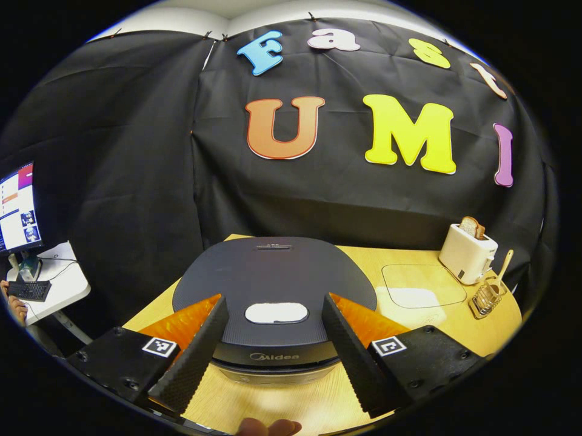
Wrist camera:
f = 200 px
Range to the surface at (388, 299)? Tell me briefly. Relative to the camera, the surface at (388, 299) sits at a depth of 0.355 m.
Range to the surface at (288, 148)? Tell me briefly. Relative to the camera, the surface at (288, 148) sits at a depth of 0.639 m.
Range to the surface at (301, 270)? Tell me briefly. Relative to the camera, the surface at (301, 270) sits at a depth of 0.208 m.
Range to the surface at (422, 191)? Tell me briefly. Relative to the camera, the surface at (422, 191) sits at a depth of 0.519 m.
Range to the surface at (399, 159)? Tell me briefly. Relative to the camera, the surface at (399, 159) sits at a depth of 0.521 m.
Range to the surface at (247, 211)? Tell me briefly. Relative to the camera, the surface at (247, 211) sits at a depth of 0.753 m.
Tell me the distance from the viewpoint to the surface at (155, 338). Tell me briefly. The surface at (155, 338) appears at a camera distance of 0.058 m.
